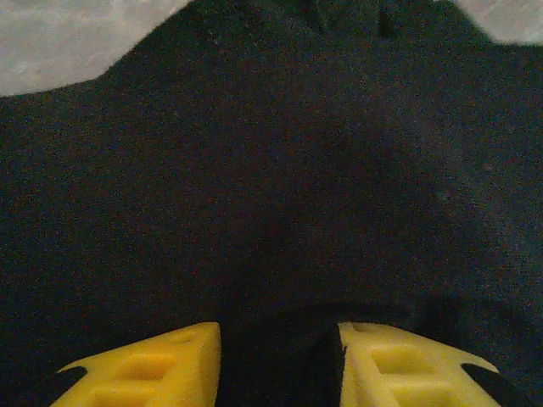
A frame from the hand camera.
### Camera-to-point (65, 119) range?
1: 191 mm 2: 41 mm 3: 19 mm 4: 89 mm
4

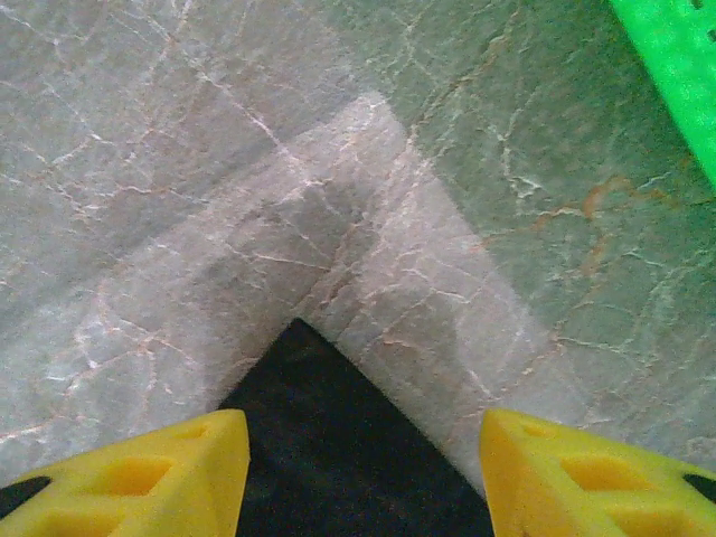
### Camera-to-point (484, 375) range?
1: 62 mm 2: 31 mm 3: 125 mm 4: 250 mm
3

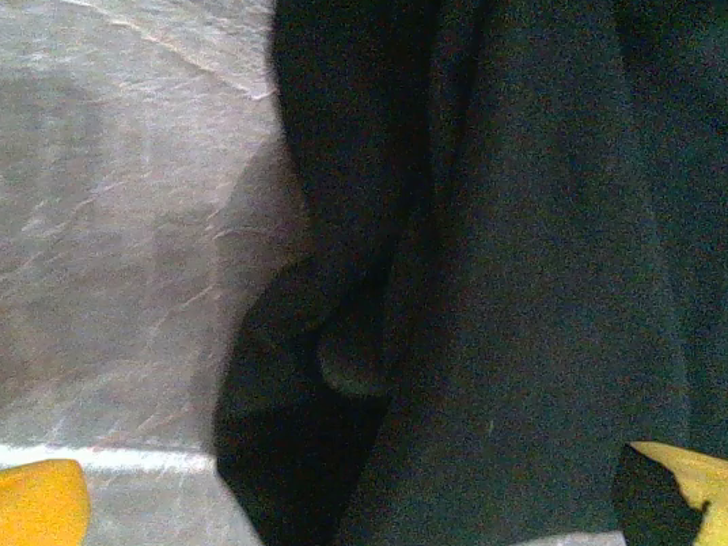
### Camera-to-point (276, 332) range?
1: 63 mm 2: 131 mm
2

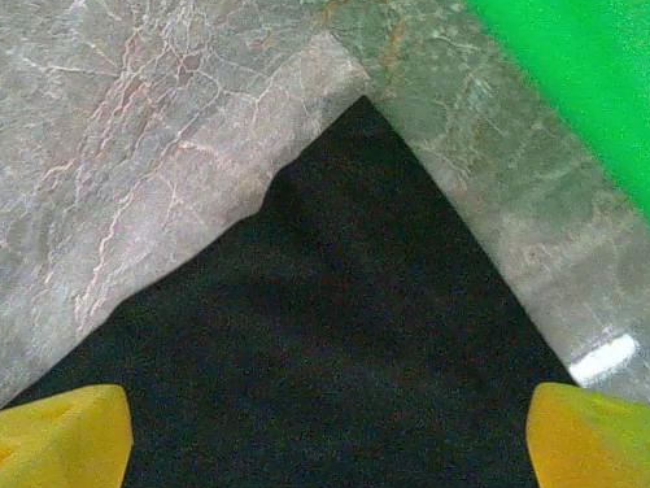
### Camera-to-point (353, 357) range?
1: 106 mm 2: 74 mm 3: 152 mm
3

